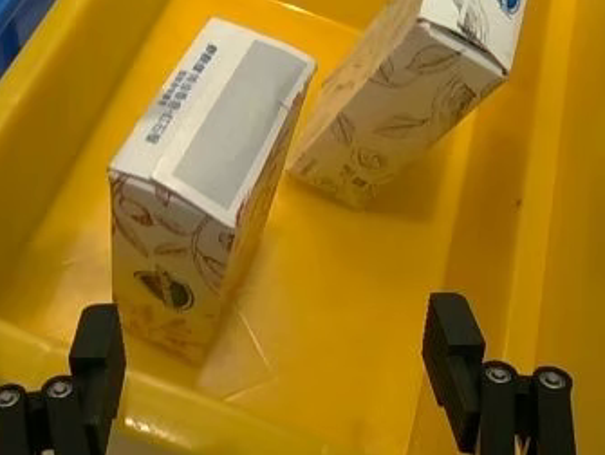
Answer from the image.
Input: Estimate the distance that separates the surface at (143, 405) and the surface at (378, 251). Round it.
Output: approx. 6 inches
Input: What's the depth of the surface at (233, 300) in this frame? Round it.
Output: approx. 11 inches
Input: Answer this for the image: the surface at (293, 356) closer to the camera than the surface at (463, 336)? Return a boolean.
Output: false
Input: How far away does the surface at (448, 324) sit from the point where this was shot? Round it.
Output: approx. 6 inches
